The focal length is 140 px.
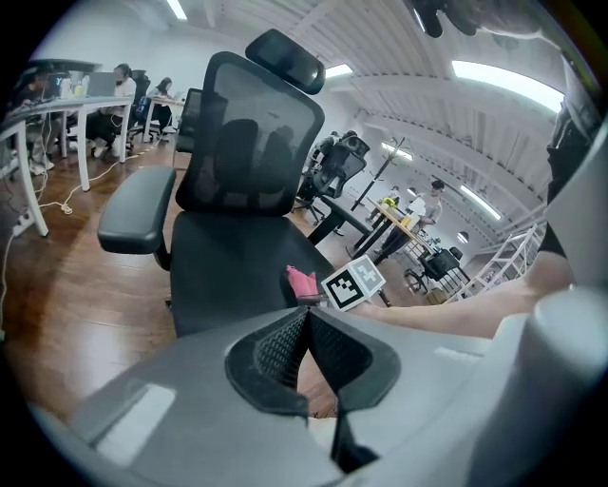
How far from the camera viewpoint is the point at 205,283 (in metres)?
0.26

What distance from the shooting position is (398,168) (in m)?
3.97

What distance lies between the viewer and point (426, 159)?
10.349 feet

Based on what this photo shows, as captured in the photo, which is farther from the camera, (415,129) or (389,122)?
(389,122)

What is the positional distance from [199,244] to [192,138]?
1.46 m

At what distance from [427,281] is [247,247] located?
338.9 centimetres

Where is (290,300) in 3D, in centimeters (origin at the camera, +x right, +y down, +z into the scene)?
(-3.5, 15.2, 34.7)

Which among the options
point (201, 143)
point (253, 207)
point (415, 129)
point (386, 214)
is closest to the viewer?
point (201, 143)

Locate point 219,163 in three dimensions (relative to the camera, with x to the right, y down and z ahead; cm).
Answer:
(-25.7, -23.6, 37.2)

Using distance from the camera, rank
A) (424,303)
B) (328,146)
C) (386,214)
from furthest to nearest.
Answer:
1. (424,303)
2. (328,146)
3. (386,214)

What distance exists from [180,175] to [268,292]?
1750mm

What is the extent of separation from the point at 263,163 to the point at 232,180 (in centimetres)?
12.4

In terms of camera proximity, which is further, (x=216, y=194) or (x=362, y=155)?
(x=362, y=155)

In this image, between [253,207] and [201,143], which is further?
[253,207]

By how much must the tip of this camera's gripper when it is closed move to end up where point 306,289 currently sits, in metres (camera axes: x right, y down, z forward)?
(-0.002, 0.072, 0.240)

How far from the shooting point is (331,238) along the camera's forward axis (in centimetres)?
189.6

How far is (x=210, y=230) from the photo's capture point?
38.7cm

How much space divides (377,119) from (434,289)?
4.35 meters

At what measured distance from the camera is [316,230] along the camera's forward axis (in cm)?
57.5

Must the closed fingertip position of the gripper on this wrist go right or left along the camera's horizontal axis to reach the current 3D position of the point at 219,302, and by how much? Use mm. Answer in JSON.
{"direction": "left", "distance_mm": 178}

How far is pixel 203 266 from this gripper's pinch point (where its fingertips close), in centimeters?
30.0

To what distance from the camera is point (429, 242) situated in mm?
2511

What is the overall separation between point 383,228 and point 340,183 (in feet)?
2.38

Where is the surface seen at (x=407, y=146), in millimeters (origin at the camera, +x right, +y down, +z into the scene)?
(3133, -2864, 3335)

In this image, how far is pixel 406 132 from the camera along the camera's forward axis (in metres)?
2.45

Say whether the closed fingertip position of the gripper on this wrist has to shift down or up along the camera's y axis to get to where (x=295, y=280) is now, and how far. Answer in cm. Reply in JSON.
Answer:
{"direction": "down", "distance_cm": 4.9}

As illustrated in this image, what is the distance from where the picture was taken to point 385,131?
3026 millimetres
